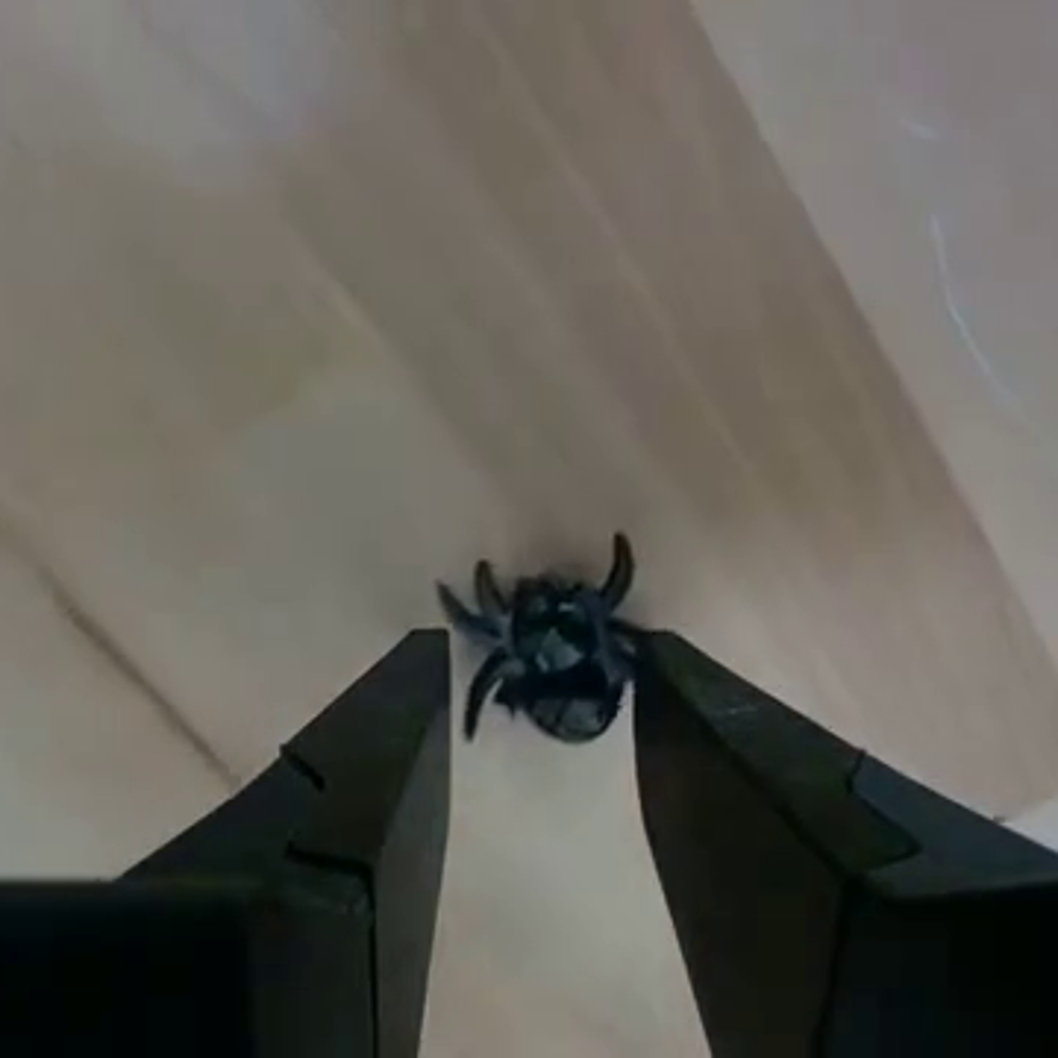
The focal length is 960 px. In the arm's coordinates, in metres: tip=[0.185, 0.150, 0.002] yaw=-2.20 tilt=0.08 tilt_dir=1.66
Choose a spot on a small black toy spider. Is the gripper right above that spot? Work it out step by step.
Small black toy spider: pixel (542, 653)
Where the gripper would land: (562, 662)
Gap right in the picture: about -0.003 m
Gap up in the picture: about 0.001 m
Picture right, in the arm's axes = (cos(yaw), sin(yaw)) = (cos(-2.20), sin(-2.20)) = (-0.589, -0.808)
Picture up, in the arm's axes = (-sin(yaw), cos(yaw)) = (0.808, -0.589)
Move = gap right * picture right + gap up * picture up = -0.003 * (-0.589, -0.808) + 0.001 * (0.808, -0.589) = (0.003, 0.002) m
Target = tip + move = (0.185, 0.150) + (0.003, 0.002) = (0.188, 0.152) m
Distance to move = sqrt(0.003^2 + 0.002^2) = 0.004 m
Lined up (within 0.02 m)? 0.004 < 0.02, so yes
